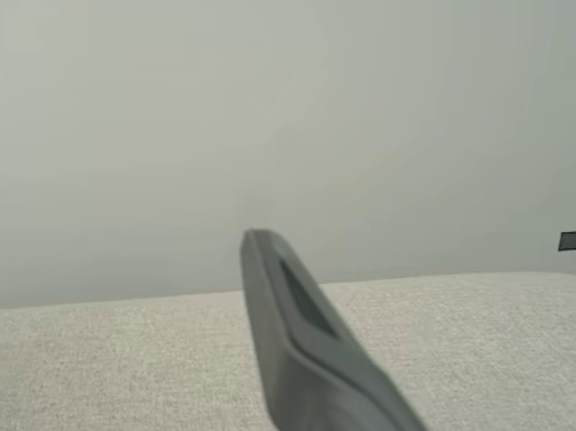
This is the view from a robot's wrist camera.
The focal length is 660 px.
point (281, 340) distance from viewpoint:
8.7 cm.
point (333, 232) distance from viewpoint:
66.7 cm.
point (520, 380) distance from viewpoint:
39.1 cm.
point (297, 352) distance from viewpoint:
8.5 cm.
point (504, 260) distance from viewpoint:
70.9 cm.
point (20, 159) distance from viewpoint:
58.2 cm.
